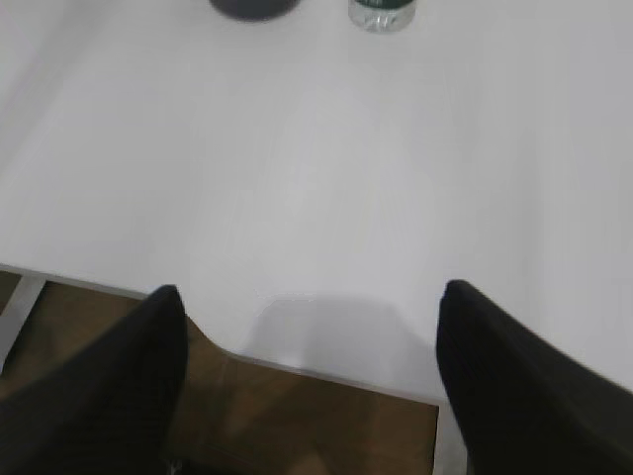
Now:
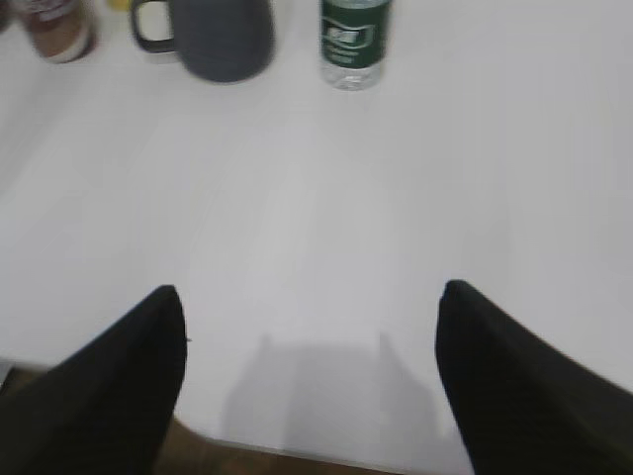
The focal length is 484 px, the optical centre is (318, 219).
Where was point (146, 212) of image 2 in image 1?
[175, 147]
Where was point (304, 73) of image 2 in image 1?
[332, 13]
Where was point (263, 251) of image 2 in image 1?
[287, 190]
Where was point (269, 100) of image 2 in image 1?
[296, 40]
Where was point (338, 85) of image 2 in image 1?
[367, 27]
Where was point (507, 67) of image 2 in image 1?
[542, 14]
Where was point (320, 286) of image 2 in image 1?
[341, 226]
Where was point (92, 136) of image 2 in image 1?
[122, 70]
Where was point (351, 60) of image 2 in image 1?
[380, 1]
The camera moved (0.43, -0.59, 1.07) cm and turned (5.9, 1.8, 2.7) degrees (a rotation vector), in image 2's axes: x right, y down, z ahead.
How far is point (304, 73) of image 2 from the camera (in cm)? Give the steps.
Match in image 1: (332, 13)
Lens distortion: small
With the camera's turn undone = (332, 13) rotated by (-5.9, -1.8, -2.7) degrees = (308, 70)
Disparity in x = 308 - 304 = 4 px, too small to triangulate
Estimated depth: about 42.2 cm
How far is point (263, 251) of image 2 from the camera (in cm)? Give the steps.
Match in image 1: (287, 190)
Lens distortion: small
With the camera's turn undone = (287, 190) rotated by (-5.9, -1.8, -2.7) degrees = (272, 242)
Disparity in x = 272 - 263 = 9 px, too small to triangulate
Estimated depth: about 31.9 cm
